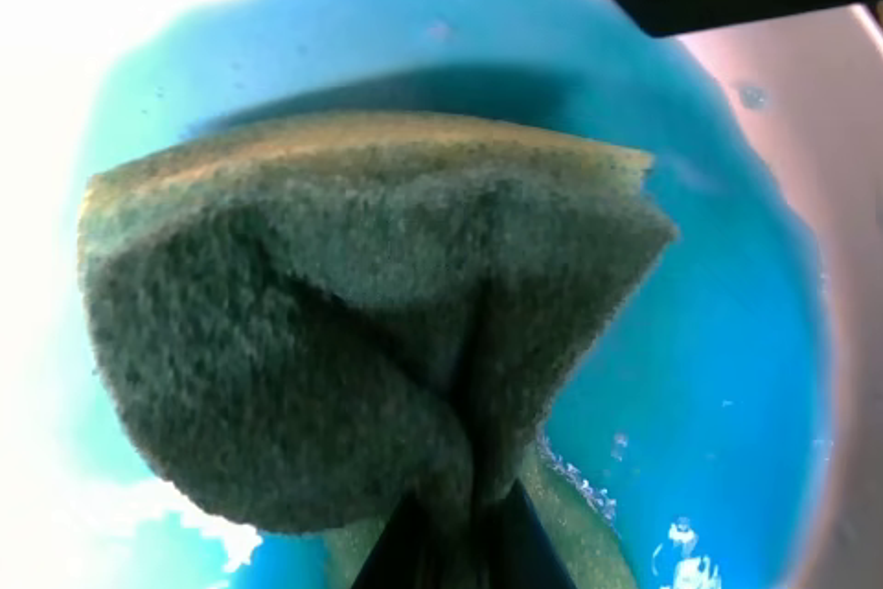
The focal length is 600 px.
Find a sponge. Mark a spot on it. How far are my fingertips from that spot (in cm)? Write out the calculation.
Where the fingertips would meet: at (459, 513), depth ≈ 9.5 cm
Sponge: at (363, 271), depth ≈ 8.7 cm
Ahead = object depth − fingertip depth = 8.7 − 9.5 = -0.8 cm
Right of the fingertips ≈ -1.4 cm
Down from the fingertips ≈ -3.8 cm
Distance = √(ahead² + right² + down²) = √((-0.8)² + (-1.4)² + (-3.8)²) = 4.1 cm
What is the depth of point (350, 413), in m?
0.089
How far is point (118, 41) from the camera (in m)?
0.090
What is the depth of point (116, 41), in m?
0.090
